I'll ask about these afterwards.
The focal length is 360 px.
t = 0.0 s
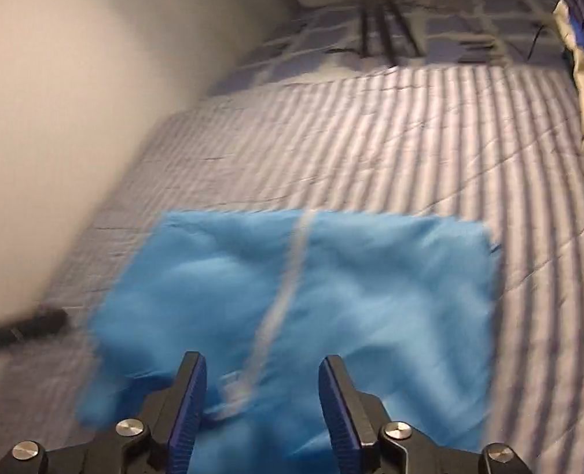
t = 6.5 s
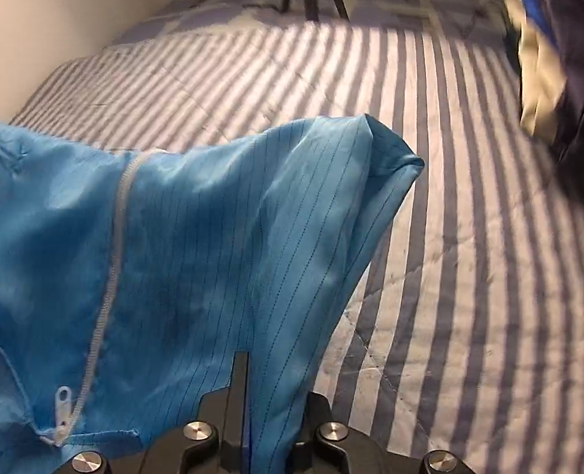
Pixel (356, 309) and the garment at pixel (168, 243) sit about 11.0 centimetres from each other.
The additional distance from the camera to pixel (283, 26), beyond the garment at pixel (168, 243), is 28.8 centimetres.
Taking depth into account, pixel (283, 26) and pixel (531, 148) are 35.5 centimetres apart.
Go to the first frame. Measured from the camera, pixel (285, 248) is 29.9 centimetres away.
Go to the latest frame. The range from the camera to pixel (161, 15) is 62.1 centimetres.
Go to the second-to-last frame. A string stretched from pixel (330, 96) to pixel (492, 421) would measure 44.2 centimetres.
